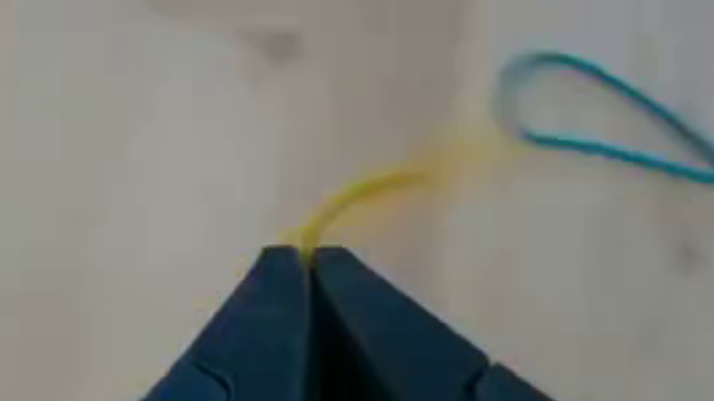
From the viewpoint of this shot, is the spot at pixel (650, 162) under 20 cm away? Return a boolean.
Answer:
False
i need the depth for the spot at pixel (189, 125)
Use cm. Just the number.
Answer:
24.1
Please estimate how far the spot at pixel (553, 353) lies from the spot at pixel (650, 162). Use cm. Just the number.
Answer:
5.7
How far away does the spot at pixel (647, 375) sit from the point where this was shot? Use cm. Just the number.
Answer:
24.0
